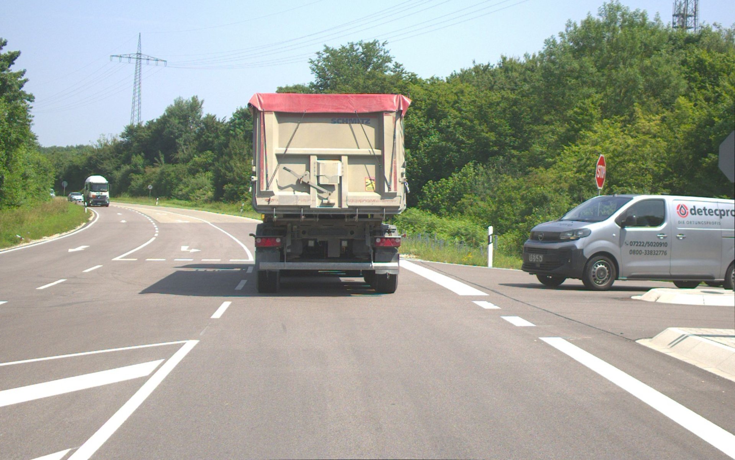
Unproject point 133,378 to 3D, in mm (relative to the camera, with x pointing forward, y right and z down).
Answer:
(11503, -2029, 1332)

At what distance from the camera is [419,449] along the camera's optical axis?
27.2 ft

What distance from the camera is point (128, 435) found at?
868cm

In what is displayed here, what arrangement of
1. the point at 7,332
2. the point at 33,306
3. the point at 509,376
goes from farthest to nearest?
the point at 33,306
the point at 7,332
the point at 509,376

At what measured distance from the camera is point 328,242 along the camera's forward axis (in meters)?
21.8

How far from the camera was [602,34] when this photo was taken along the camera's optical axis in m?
59.9

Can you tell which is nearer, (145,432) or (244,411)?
(145,432)

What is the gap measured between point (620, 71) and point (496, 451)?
184ft

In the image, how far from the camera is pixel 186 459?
7.89 metres

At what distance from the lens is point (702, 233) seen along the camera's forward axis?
82.8 ft

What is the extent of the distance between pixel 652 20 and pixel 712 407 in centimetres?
5210

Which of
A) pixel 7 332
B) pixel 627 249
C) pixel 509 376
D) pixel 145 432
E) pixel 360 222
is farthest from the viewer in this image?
pixel 627 249

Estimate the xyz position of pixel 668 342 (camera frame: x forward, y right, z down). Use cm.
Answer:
(1412, 327, 126)

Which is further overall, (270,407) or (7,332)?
(7,332)

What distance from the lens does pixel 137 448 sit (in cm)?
826

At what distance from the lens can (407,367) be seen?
12.3m

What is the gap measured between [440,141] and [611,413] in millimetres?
65930

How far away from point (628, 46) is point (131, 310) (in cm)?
4329

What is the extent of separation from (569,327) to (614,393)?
19.2 ft

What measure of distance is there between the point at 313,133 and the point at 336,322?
5095mm

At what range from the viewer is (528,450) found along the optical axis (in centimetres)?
821

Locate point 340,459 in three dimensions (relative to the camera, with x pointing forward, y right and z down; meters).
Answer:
(7.92, -0.15, 1.40)

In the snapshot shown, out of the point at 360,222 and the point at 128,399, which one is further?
the point at 360,222
